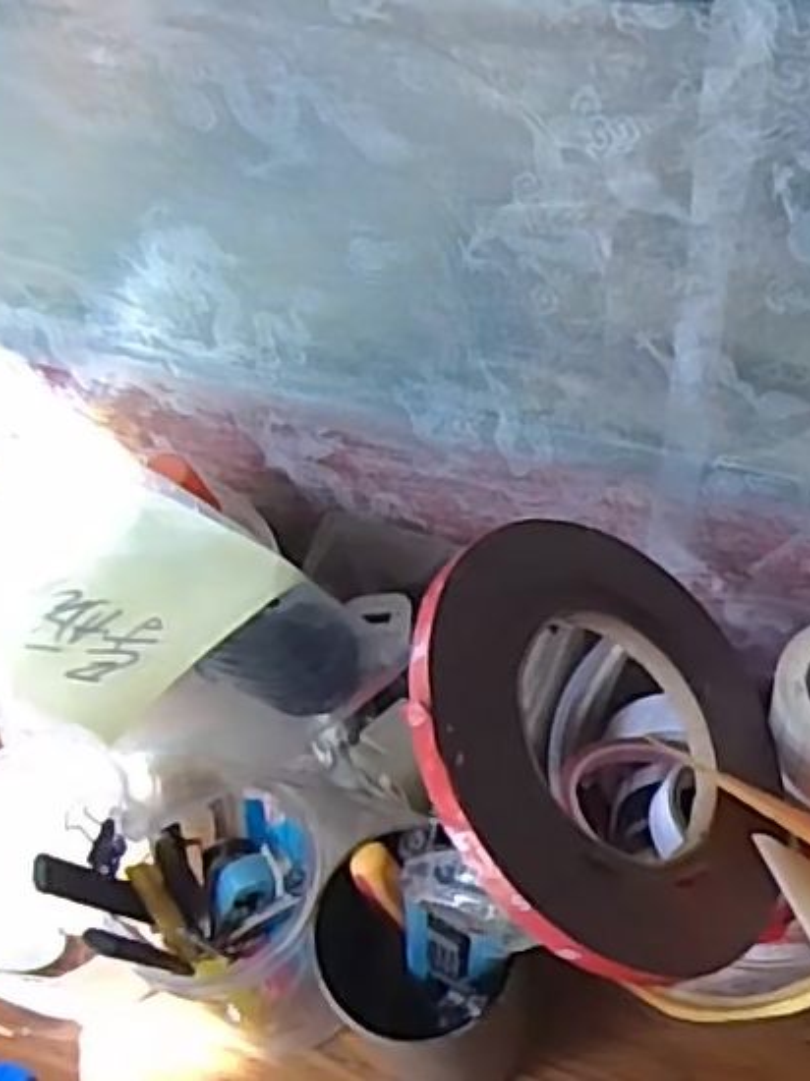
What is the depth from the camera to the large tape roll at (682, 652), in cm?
34.4
